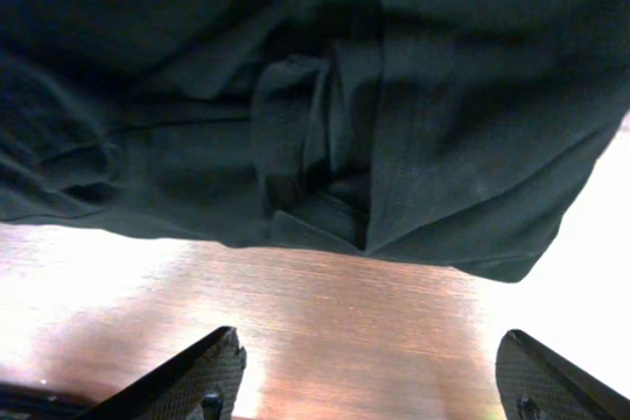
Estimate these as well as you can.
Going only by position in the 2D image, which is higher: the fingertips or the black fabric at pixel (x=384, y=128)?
In the 2D image, the black fabric at pixel (x=384, y=128) appears higher than the fingertips.
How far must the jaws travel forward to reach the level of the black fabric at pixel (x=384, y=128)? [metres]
Depth-wise, along the approach, the black fabric at pixel (x=384, y=128) lies in front of the fingers by 0.089 metres.
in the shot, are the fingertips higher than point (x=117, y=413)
Yes.
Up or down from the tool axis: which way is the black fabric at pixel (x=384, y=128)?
To aim directly at the black fabric at pixel (x=384, y=128), the end effector must shift, in its own frame, up.
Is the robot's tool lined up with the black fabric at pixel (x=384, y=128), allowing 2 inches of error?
Yes.
